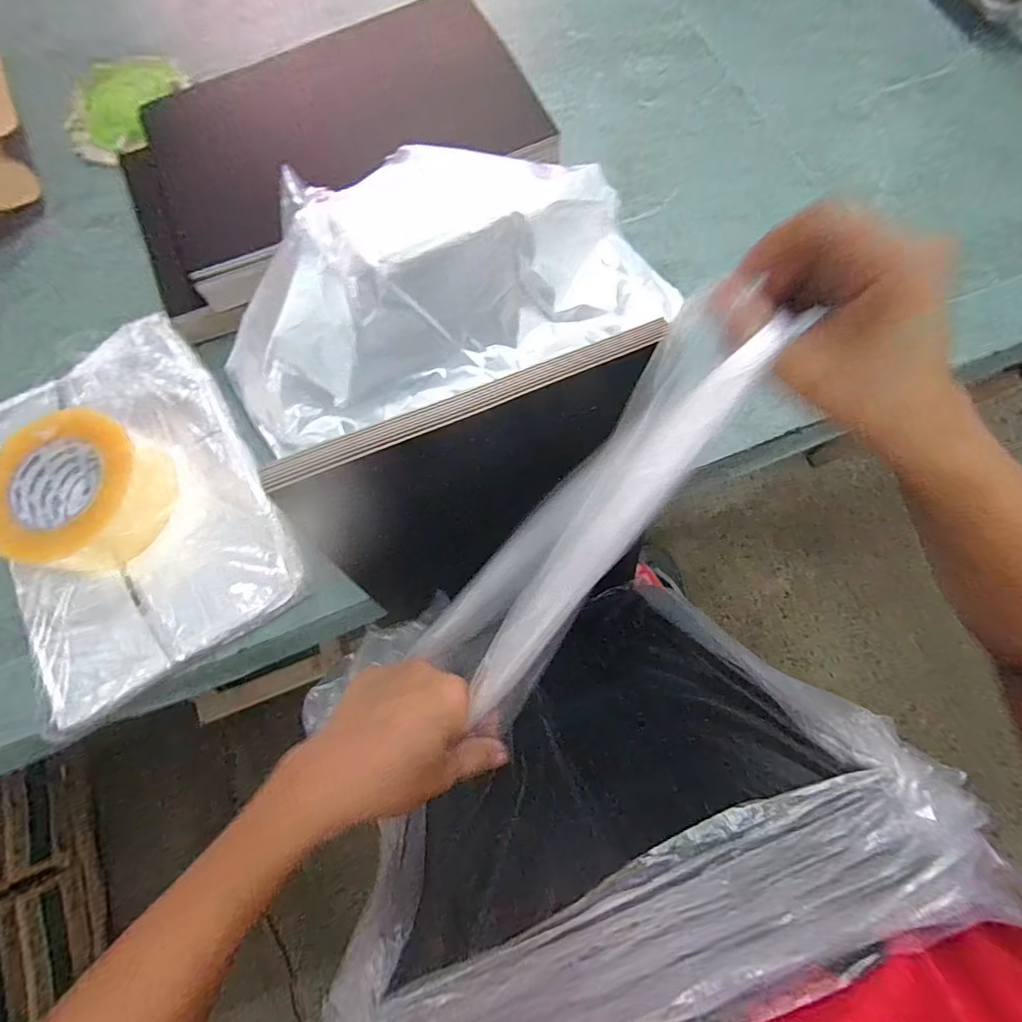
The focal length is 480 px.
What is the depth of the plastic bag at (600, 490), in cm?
23.7
